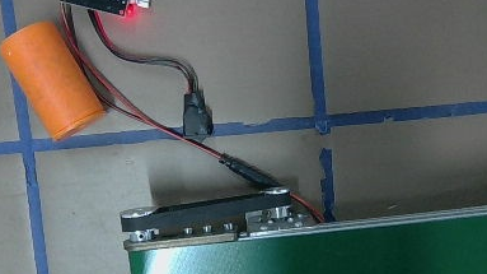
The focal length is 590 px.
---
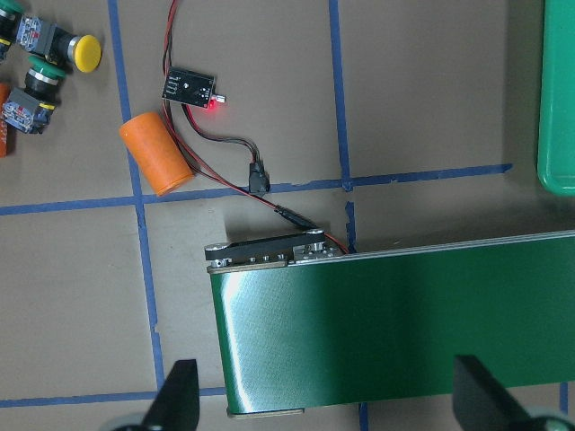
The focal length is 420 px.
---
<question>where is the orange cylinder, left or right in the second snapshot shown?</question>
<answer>Left.</answer>
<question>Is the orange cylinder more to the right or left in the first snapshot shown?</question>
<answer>Left.</answer>
